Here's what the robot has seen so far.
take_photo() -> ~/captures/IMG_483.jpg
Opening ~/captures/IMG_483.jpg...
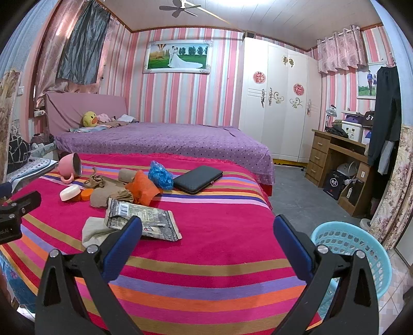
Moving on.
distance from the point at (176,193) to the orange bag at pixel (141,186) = 0.101 metres
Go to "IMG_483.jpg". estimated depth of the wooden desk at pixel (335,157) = 1.590 metres
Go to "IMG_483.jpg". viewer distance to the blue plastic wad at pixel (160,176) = 0.382 metres
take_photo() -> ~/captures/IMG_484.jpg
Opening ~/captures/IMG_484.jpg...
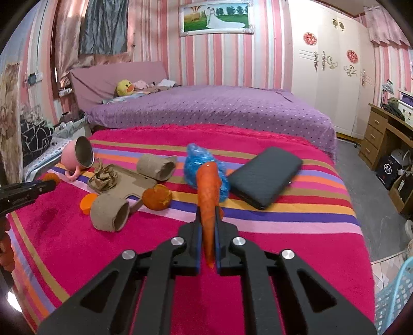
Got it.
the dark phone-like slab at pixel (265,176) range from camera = 0.236 metres
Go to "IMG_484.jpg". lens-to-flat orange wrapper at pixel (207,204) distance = 0.110 metres
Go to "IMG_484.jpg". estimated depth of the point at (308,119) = 0.765 metres
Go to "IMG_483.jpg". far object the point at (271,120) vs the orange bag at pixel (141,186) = the point at (271,120)
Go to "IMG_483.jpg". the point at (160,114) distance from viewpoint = 2.913 metres
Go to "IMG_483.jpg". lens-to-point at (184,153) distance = 1.122 metres
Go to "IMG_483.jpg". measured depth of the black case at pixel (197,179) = 0.426 metres
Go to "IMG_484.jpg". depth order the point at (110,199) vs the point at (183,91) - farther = the point at (183,91)
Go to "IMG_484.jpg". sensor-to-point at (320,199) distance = 0.200 metres
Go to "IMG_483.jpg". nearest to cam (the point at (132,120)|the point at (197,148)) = the point at (197,148)
